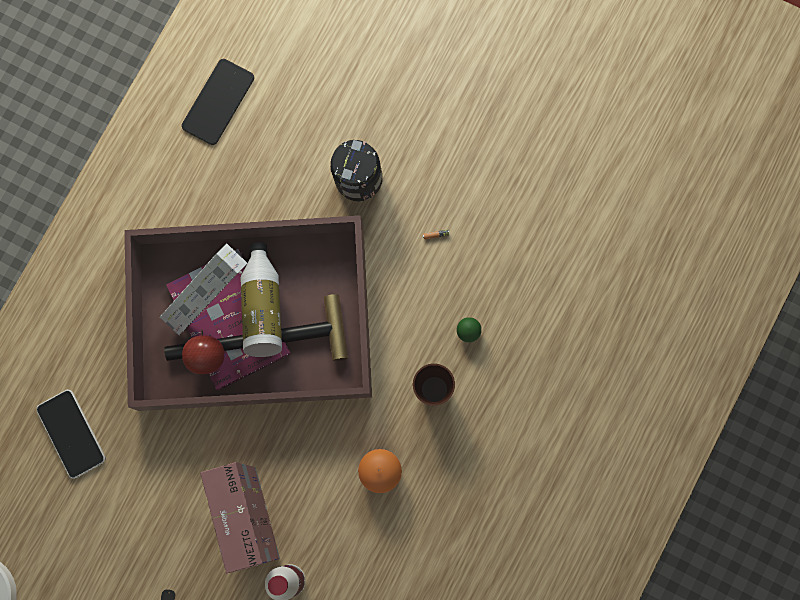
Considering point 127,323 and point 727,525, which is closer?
point 127,323

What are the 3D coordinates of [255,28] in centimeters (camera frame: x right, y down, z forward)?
(-25.9, -48.6, 230.5)

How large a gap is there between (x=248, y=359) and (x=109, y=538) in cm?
37.9

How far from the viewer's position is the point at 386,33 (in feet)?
7.53

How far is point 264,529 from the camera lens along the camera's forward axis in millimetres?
2068

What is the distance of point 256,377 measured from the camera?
2.20 metres

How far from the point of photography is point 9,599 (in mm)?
2123

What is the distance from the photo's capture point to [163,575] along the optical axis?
84.73 inches

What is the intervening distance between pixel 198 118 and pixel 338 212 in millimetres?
301

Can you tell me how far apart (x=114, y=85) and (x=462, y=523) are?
164.8 cm

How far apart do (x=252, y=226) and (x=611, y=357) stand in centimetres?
64.6

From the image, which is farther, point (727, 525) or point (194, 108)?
point (727, 525)

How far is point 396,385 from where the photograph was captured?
219.0cm

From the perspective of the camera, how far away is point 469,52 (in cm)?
228.2

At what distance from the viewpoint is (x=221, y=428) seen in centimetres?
218.9

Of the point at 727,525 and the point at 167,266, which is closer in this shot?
the point at 167,266

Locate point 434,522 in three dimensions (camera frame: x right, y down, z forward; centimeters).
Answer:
(5.8, 37.1, 214.9)
